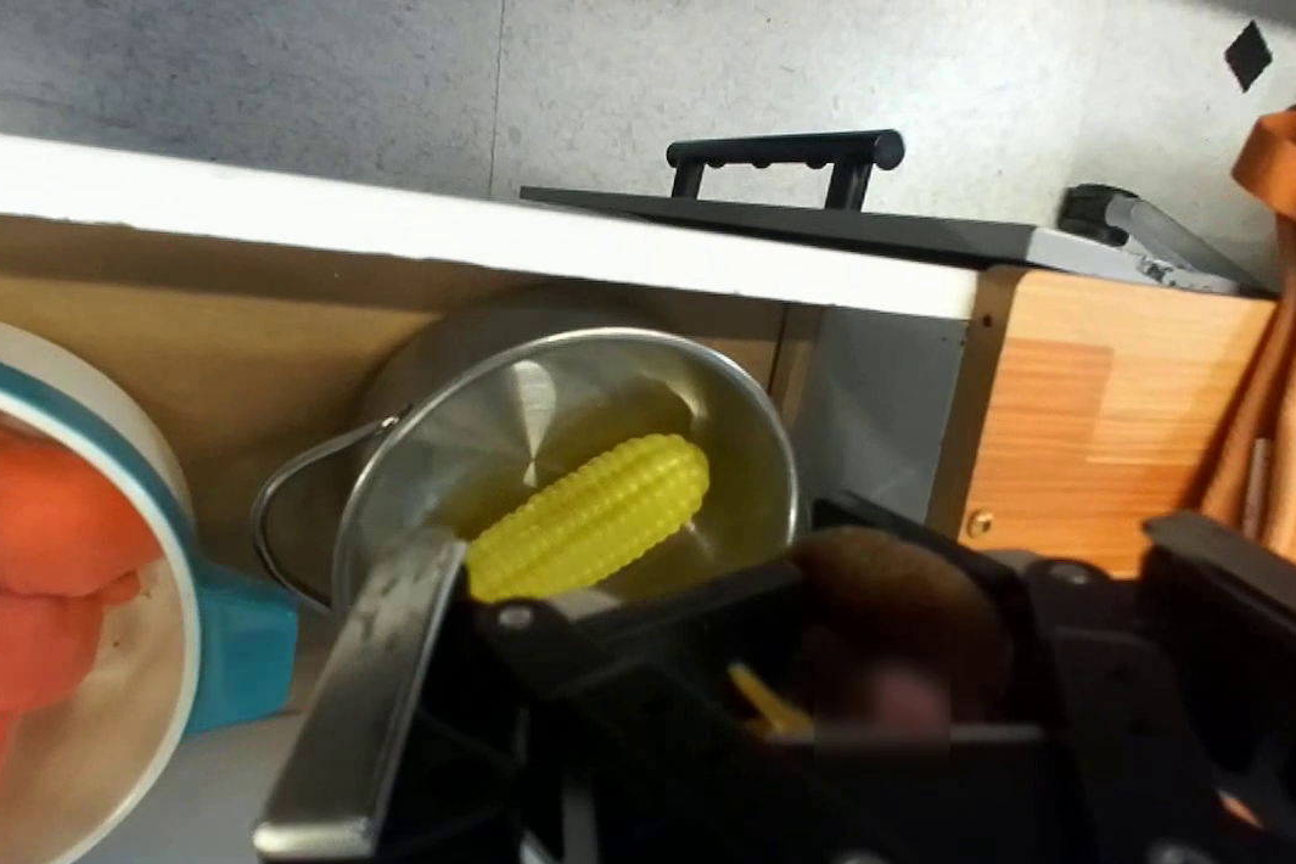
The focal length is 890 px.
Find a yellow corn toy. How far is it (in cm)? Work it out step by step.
Location: (604, 511)
Edge pixels: (560, 477), (616, 573)
Span in the image = √((616 − 560)² + (573 − 477)²) = 111 px
True span ≈ 3.2 cm
Depth = focal length × true span / span in the image = 890 × 3.2 / 111 = 25.7 cm
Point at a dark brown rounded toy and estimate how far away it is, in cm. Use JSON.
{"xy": [897, 584], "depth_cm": 12.5}
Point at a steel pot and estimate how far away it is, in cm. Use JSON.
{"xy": [727, 364], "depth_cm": 21.4}
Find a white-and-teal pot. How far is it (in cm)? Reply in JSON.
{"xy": [167, 487], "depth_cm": 18.6}
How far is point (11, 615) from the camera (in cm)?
19.1
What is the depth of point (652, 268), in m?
0.182
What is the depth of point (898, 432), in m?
0.234
